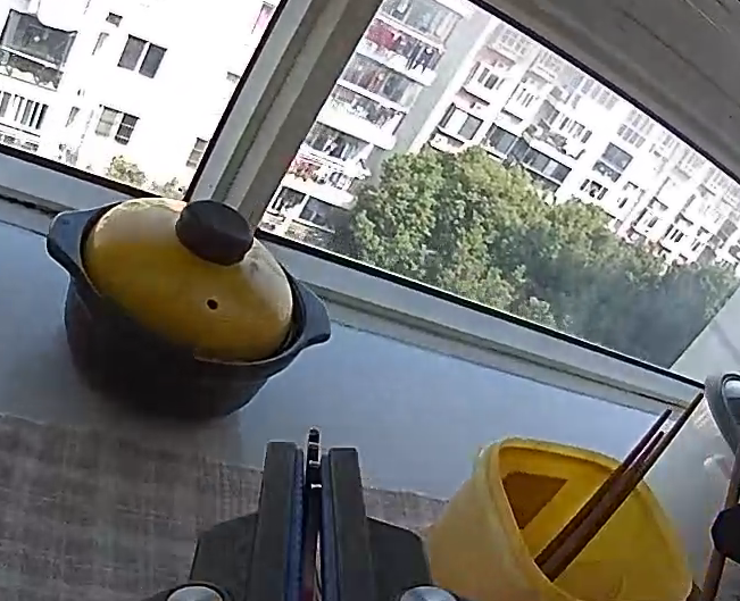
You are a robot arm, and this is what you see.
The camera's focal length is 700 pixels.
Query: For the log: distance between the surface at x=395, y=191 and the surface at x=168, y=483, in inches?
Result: 14.4
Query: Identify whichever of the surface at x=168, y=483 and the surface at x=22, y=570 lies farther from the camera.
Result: surface at x=168, y=483
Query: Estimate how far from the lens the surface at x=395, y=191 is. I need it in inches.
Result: 26.0
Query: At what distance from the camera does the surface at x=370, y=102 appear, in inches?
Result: 23.4
